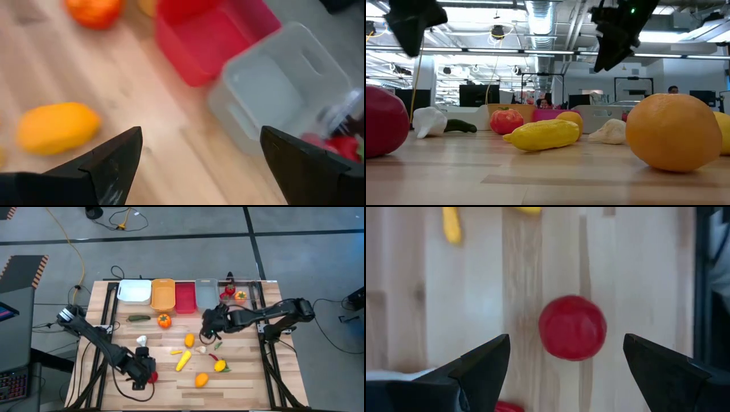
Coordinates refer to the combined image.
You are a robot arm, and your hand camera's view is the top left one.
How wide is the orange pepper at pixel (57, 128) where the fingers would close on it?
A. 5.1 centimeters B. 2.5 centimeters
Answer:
A
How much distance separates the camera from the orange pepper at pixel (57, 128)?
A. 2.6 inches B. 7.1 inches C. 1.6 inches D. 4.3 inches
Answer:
B
